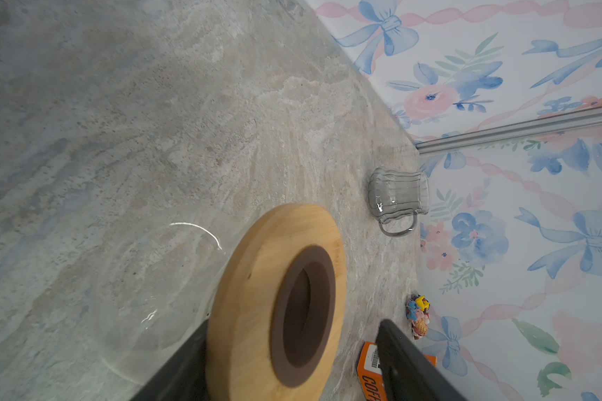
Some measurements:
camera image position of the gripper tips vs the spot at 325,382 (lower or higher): higher
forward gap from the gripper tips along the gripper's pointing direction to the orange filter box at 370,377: 154 mm
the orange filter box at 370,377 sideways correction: right 115 mm
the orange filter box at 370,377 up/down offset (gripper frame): down 326 mm
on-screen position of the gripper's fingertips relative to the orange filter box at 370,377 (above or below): above
